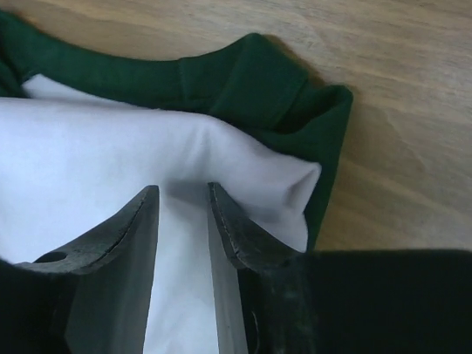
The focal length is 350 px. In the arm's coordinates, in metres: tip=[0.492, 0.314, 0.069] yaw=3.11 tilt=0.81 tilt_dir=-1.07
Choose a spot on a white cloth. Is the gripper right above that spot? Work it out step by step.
White cloth: at (88, 162)
Spot straight below the gripper: (188, 188)
Error right in the picture ≈ -0.050 m
Error up in the picture ≈ 0.008 m
Picture right, in the arm's axes = (cos(yaw), sin(yaw)) = (cos(3.11), sin(3.11)) = (-1.000, 0.032)
Picture up, in the arm's axes = (-sin(yaw), cos(yaw)) = (-0.032, -1.000)
Move = error right × picture right + error up × picture up = -0.050 × (-1.000, 0.032) + 0.008 × (-0.032, -1.000) = (0.050, -0.010) m
Target = tip + move = (0.492, 0.314) + (0.050, -0.010) = (0.542, 0.304) m
Distance to move = √(0.050² + (-0.010)²) = 0.051 m
Lined up (within 0.02 m)? 0.051 ≥ 0.02, so no
